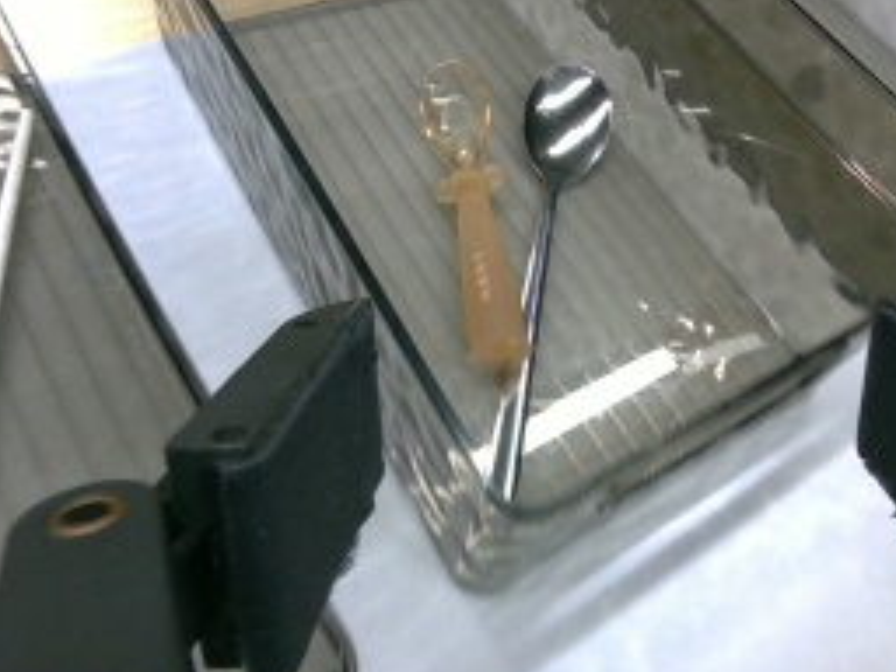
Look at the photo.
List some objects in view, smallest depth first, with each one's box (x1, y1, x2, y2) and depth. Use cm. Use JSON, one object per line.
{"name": "brown wooden handle", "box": [441, 168, 528, 378], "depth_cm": 25.3}
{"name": "silver metal spoon", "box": [490, 66, 612, 500], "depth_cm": 28.8}
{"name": "tan plastic utensil", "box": [420, 60, 528, 378], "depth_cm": 31.3}

